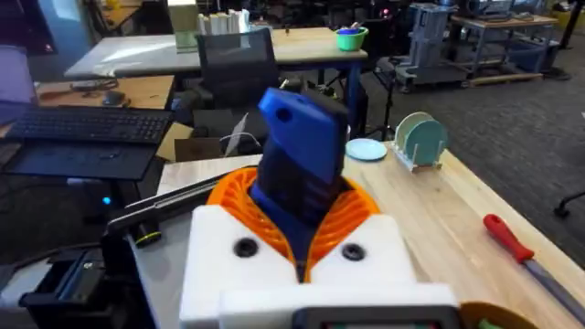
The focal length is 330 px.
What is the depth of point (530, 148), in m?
2.721
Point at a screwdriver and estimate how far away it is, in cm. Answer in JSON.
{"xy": [496, 227], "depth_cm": 63.3}
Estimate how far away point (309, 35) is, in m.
2.476
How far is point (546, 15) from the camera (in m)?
4.250
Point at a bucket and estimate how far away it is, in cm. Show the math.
Pixel: (350, 41)
Opposite edges: (337, 41), (363, 38)
Apparent span = sqrt((363 - 337)^2 + (41 - 38)^2) = 26 px
True span ≈ 15.7 cm
Distance = focal length * true span / apparent span = 330 * 15.7 / 26 = 199.3 cm
